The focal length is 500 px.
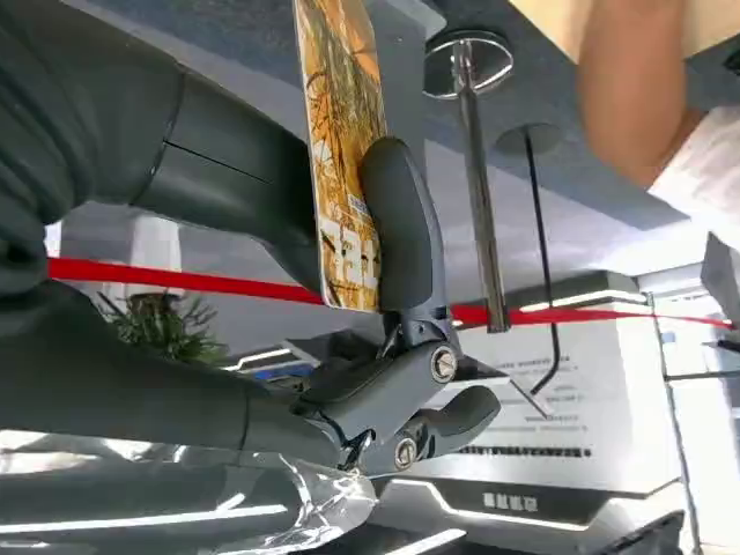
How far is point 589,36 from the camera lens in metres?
0.44

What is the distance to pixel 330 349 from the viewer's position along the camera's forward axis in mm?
1192

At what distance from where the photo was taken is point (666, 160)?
501 millimetres

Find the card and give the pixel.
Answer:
(342, 150)

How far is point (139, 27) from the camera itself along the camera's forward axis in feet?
4.84
